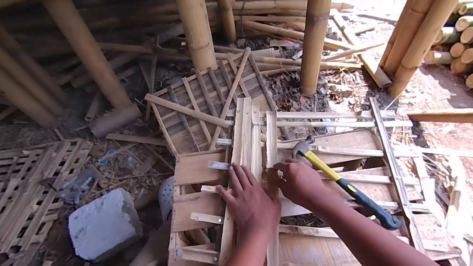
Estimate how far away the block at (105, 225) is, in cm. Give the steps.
Opposite edges: (72, 243), (136, 210)
Physical size ≈ 26.3 cm
Apparent size = √((136 - 72)² + (243 - 210)²) = 72 px
Focal length ≈ 210 px
Depth = focal length · physical size / apparent size = 210 · 26.3 / 72 = 76.7 cm
